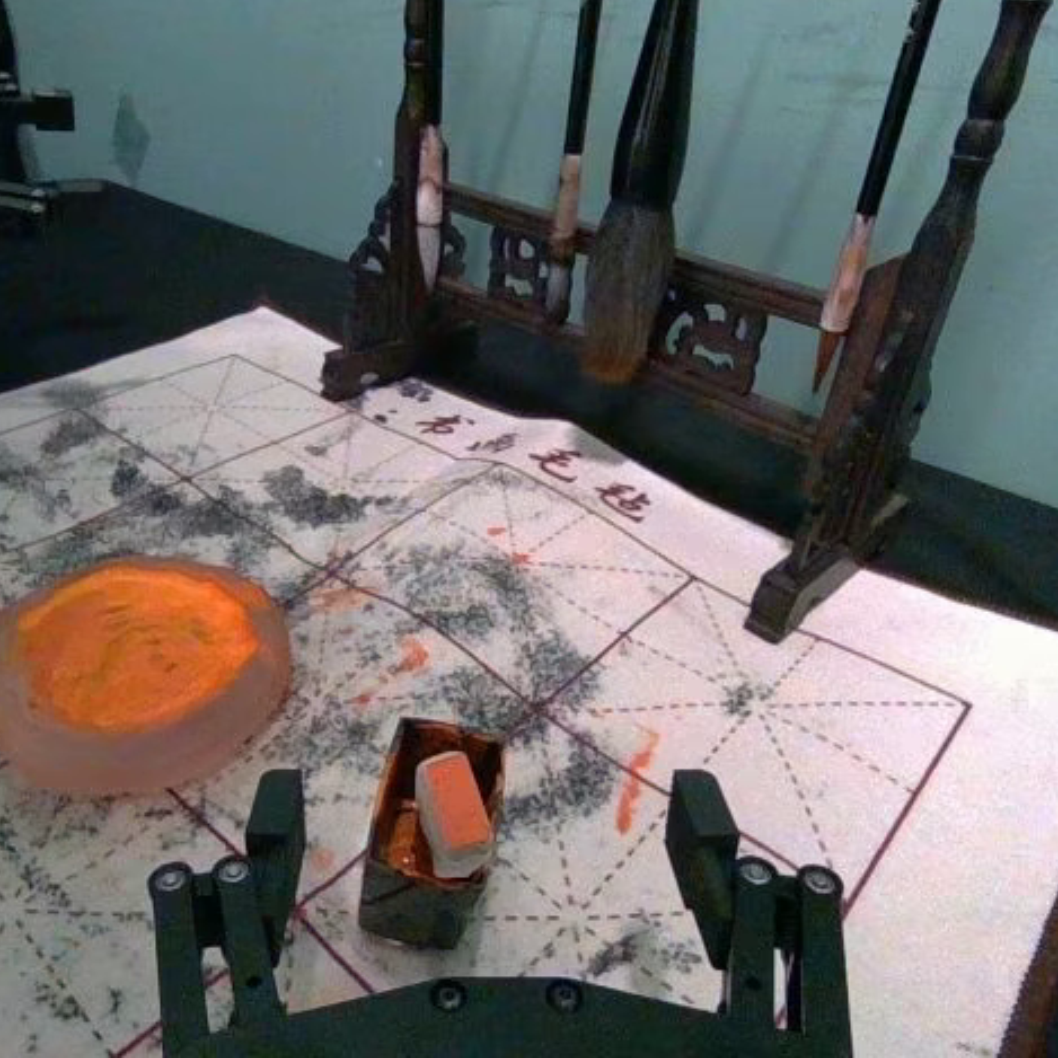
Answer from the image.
How long is the pale block near (x=468, y=838) physically? Tell me briefly. Answer: around 0.025 m
Ignore everything else; how wide is the pale block near (x=468, y=838)? Tell me briefly. Answer: roughly 0.014 m
Which has more distance from the camera: the white mat near (x=1041, y=650) or the dark box near (x=416, y=905)? Tell me briefly. Answer: The white mat is the more distant one.
